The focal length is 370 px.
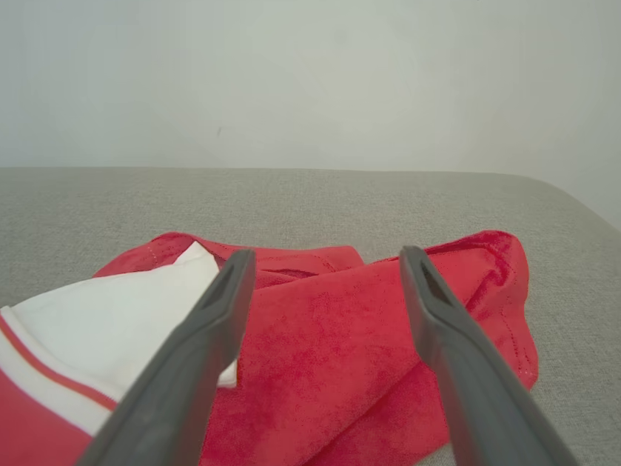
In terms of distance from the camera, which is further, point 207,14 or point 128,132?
point 128,132

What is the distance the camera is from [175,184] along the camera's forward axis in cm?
39.7

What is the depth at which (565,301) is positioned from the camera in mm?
247

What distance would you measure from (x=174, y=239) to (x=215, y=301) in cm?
18.9

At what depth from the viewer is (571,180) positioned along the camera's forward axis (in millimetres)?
626

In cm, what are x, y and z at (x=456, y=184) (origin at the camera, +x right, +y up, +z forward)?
(17.6, 5.9, 42.6)

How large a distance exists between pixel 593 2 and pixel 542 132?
192mm

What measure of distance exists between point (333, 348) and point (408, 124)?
0.501m

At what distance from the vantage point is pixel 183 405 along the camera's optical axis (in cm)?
6.5

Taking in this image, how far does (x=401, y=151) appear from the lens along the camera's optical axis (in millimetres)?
615

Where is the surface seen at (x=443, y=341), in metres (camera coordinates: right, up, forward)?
(0.029, -0.023, 0.075)

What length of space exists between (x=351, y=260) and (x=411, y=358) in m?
0.089

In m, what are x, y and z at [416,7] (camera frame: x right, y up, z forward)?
(0.152, 0.322, 0.517)

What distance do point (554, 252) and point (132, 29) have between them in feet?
2.003

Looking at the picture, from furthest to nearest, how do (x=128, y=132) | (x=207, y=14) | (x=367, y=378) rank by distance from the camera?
(x=128, y=132) > (x=207, y=14) > (x=367, y=378)

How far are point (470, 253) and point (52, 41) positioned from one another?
0.648 m

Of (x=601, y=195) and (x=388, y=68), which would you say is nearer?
(x=388, y=68)

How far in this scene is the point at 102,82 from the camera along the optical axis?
0.582 m

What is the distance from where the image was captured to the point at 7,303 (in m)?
0.238

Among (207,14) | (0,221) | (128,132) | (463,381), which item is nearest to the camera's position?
(463,381)

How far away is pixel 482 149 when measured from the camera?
0.607 meters

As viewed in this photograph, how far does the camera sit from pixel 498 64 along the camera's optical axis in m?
0.545

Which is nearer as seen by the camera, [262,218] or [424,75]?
[262,218]
